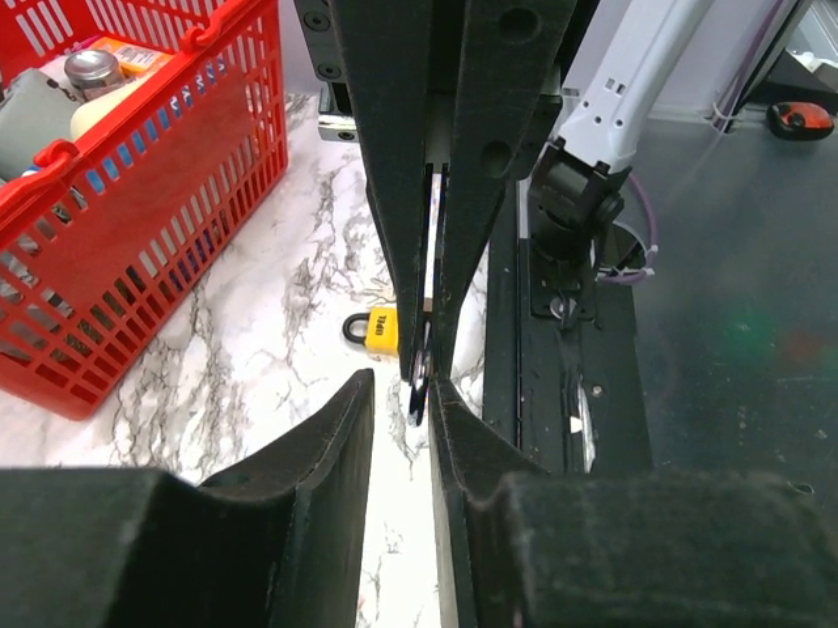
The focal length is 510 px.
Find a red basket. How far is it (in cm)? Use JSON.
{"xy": [128, 209], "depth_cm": 40.7}
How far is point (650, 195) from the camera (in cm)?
65.5
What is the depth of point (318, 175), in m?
0.655
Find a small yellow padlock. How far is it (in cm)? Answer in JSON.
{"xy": [380, 339], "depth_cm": 50.5}
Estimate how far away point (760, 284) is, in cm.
58.6
